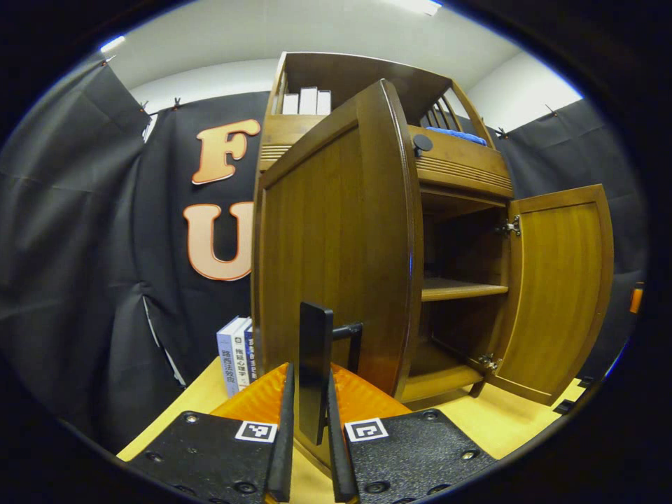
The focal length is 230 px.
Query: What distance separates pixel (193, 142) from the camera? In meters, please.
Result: 0.697m
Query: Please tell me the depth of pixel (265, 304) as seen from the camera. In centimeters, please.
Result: 32.2cm
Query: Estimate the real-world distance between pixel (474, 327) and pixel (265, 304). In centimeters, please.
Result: 57.3cm
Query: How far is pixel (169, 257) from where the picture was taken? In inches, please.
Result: 28.1in
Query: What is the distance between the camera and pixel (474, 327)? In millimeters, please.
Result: 526mm
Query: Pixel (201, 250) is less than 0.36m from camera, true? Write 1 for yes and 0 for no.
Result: 0
